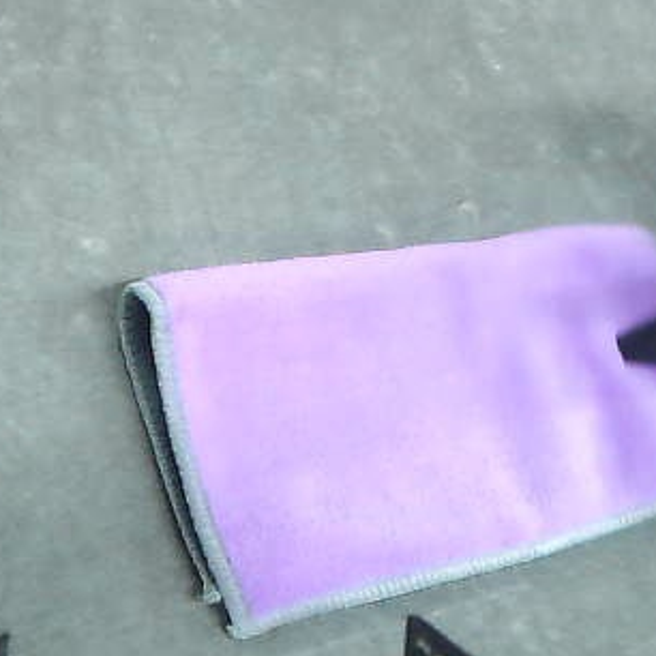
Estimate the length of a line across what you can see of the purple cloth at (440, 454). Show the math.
Real size ≈ 12.7 cm
Opposite edges: (385, 251), (473, 571)
Size in pixels = √((473 - 385)² + (571 - 251)²) = 332 px
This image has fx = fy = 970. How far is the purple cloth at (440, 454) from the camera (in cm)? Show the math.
Depth = focal length · real size / size in pixels = 970 · 12.7 / 332 = 37.1 cm
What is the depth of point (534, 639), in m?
0.353
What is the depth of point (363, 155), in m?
0.420
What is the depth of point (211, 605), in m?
0.315
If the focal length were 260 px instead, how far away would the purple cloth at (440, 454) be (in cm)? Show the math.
Depth = focal length · real size / size in pixels = 260 · 12.7 / 332 = 9.9 cm
